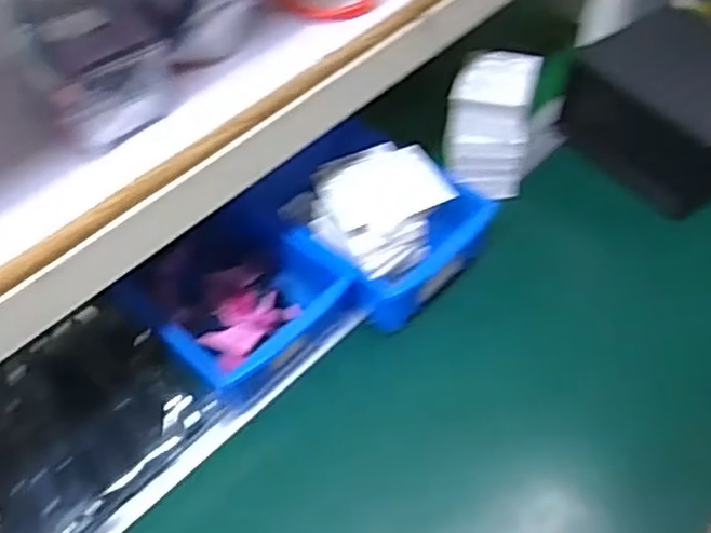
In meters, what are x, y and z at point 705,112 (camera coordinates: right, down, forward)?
(0.302, -0.133, 0.641)

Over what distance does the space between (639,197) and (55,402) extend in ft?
1.746

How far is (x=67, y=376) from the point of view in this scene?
547 millimetres

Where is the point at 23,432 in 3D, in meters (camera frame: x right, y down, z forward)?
(-0.236, 0.118, 0.527)

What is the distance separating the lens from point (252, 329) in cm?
59.2

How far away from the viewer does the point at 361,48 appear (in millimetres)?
498

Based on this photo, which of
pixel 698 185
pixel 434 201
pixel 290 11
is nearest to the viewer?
pixel 290 11

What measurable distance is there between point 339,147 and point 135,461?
1.070 feet

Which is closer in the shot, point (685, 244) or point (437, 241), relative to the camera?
point (437, 241)

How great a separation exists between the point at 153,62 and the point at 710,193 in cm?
49.3

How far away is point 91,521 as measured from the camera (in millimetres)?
505

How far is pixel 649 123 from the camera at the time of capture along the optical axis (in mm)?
665

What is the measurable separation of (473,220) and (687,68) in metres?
0.245

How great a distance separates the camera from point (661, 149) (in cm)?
66.5

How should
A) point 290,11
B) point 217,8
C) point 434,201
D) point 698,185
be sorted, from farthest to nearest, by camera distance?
point 698,185 → point 434,201 → point 290,11 → point 217,8

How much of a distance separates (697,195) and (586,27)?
0.786 feet

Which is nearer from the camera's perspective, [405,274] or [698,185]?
[405,274]

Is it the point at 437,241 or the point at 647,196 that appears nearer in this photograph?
the point at 437,241

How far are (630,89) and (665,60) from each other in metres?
0.036

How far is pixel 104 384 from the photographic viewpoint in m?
0.546

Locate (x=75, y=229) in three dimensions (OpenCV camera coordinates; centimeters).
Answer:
(-15.0, -2.0, 39.9)

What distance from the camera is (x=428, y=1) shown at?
0.523 metres

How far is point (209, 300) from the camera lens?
60.9cm
